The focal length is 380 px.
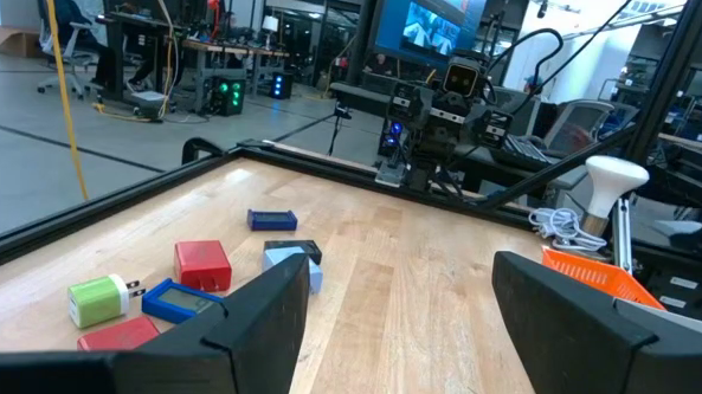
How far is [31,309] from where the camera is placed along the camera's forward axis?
314 mm

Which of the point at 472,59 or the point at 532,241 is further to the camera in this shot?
the point at 532,241

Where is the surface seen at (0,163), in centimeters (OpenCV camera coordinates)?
(-212.2, -20.1, 237.7)

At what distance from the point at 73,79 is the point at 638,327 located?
16.171ft

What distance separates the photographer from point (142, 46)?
378.2 centimetres

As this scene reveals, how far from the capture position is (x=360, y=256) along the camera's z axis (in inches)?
19.95

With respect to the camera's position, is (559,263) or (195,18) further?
(195,18)

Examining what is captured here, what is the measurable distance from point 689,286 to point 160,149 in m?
3.308

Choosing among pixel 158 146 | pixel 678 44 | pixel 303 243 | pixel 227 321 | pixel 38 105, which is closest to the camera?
pixel 227 321

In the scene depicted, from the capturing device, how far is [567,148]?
65.28 inches

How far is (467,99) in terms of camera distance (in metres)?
0.571

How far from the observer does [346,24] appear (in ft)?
15.587

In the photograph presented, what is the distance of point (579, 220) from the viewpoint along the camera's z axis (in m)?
0.676

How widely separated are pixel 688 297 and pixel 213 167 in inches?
36.34

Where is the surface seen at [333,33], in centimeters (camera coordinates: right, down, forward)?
(-21.8, -204.0, 479.4)

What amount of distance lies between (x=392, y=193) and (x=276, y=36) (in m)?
4.630

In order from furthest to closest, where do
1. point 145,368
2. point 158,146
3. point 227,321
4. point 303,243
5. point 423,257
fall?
point 158,146, point 423,257, point 303,243, point 227,321, point 145,368

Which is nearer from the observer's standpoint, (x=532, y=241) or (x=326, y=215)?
(x=326, y=215)

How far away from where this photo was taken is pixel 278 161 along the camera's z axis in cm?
78.8

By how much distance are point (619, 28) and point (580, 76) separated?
0.537 m

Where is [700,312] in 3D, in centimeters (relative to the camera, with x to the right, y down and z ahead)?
(66.9, 22.2, 70.3)

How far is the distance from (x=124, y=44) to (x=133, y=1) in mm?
405

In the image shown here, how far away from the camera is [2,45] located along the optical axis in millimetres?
4772
